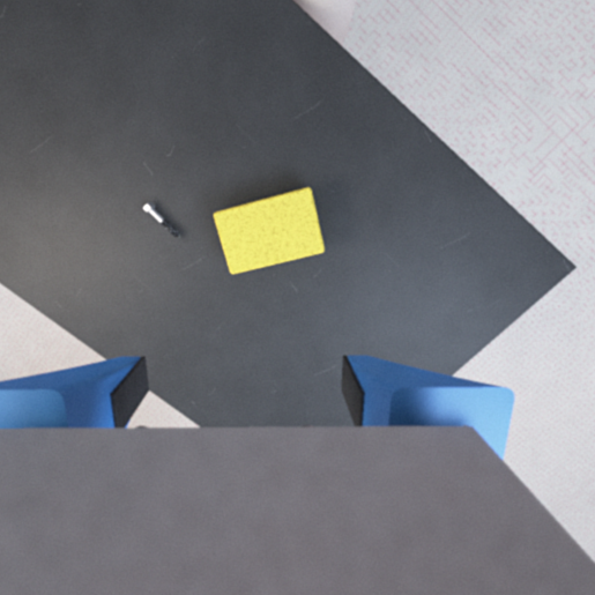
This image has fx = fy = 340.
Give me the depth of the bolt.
Roughly 0.420 m.
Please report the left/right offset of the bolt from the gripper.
Left: 0.129 m.
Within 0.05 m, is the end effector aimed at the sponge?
Yes.
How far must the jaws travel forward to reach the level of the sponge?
Roughly 0.280 m.
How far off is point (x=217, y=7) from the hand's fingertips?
Roughly 0.414 m.
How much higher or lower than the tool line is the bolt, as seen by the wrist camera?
Up: 0.039 m.
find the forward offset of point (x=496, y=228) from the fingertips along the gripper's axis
Roughly 0.300 m.
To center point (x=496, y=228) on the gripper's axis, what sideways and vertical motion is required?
Right: 0.277 m, up: 0.029 m.
